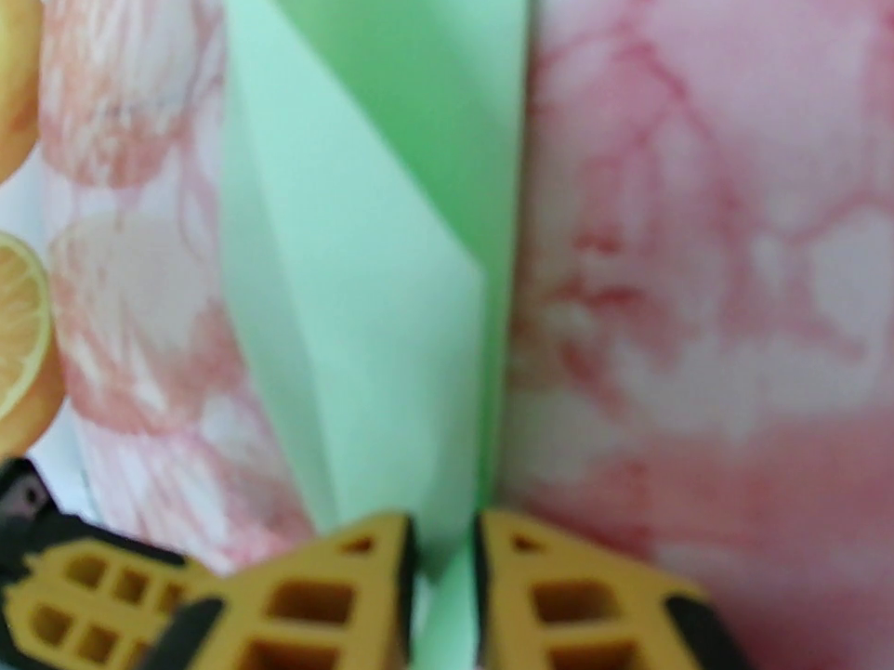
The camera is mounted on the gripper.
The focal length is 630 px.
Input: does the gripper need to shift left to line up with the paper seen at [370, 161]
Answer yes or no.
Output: Yes
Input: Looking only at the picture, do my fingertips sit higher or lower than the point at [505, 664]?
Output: Higher
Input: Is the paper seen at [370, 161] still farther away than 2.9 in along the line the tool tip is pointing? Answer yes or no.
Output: No
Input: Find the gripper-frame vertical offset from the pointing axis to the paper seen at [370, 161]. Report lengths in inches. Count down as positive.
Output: -1.9
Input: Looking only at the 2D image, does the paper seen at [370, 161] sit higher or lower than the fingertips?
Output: Higher
